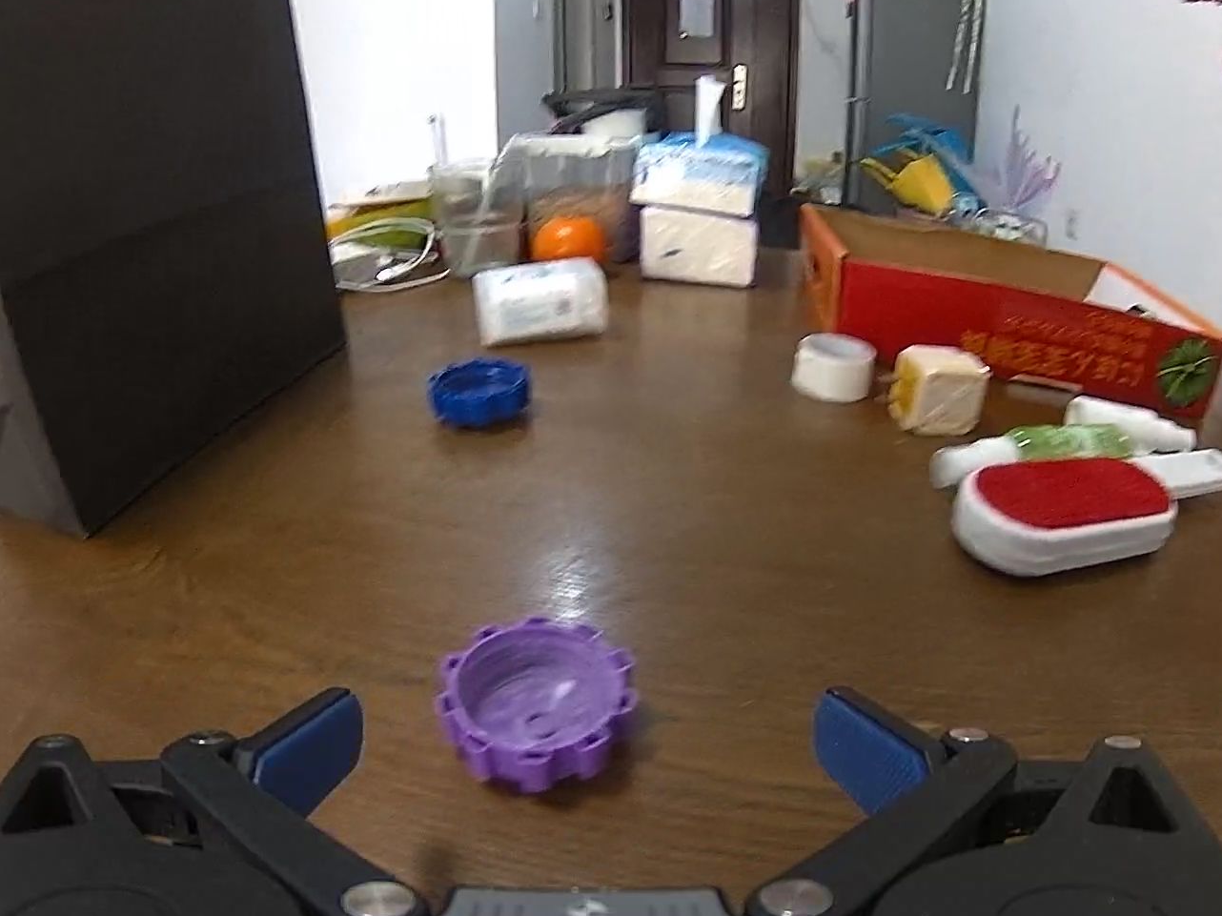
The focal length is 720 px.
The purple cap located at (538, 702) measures 5.4 cm across.
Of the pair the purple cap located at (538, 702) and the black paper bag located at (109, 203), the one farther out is the black paper bag.
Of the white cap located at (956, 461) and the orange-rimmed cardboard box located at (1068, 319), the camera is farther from the orange-rimmed cardboard box.
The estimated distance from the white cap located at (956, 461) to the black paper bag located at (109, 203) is 41.7 cm.
